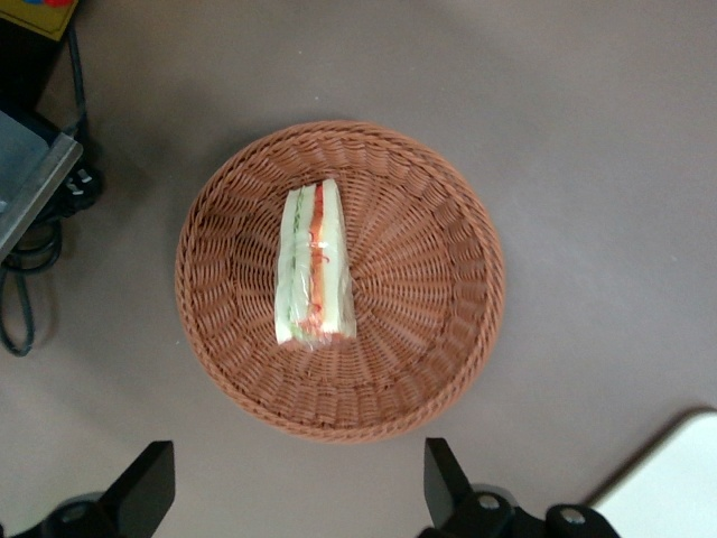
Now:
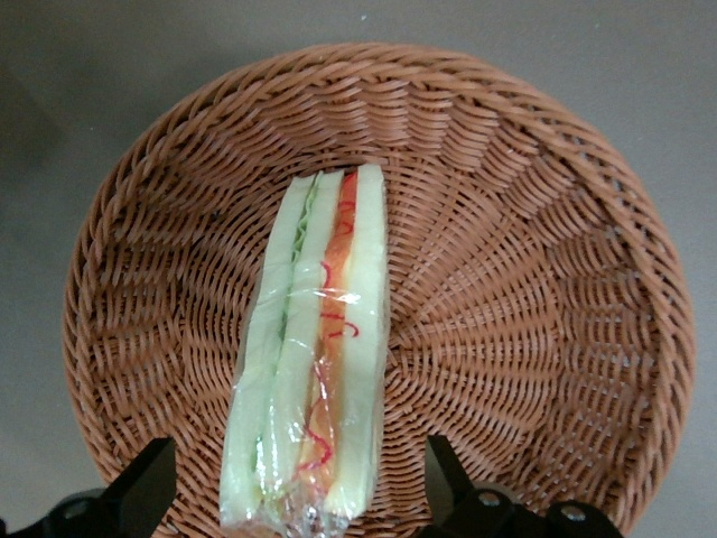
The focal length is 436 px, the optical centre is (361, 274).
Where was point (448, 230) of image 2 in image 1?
[377, 209]
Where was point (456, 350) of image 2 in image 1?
[390, 275]
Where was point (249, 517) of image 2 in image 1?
[289, 338]
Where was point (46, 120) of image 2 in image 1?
[144, 175]
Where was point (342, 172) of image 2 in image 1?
[315, 184]
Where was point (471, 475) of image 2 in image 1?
[412, 350]
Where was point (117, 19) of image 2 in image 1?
[180, 114]
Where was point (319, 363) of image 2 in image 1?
[312, 276]
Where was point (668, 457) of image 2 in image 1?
[499, 312]
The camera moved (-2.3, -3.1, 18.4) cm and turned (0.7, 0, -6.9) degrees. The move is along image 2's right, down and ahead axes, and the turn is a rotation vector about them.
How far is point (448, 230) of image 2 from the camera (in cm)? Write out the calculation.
In image 1: (377, 209)
Lens distortion: small
With the camera's turn undone = (377, 209) rotated by (-0.7, 0, 6.9) degrees = (384, 217)
Disparity in x = 384 - 448 = -64 px
Pixels from centre = 384 - 361 = 23 px
Depth = (focal length · move right - pixels from centre · move ahead) / disparity = (436 · (-2.3) - 23 · 18.4) / (-64) = (-1002.8 - 423.2) / (-64) = -1426 / (-64) = 22.3 cm
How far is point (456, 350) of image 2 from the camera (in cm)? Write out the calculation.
In image 1: (390, 275)
Lens distortion: small
With the camera's turn undone = (390, 275) rotated by (-0.7, 0, 6.9) degrees = (389, 284)
Disparity in x = 389 - 456 = -67 px
Pixels from centre = 389 - 361 = 28 px
Depth = (focal length · move right - pixels from centre · move ahead) / disparity = (436 · (-2.3) - 28 · 18.4) / (-67) = (-1002.8 - 515.2) / (-67) = -1518 / (-67) = 22.7 cm
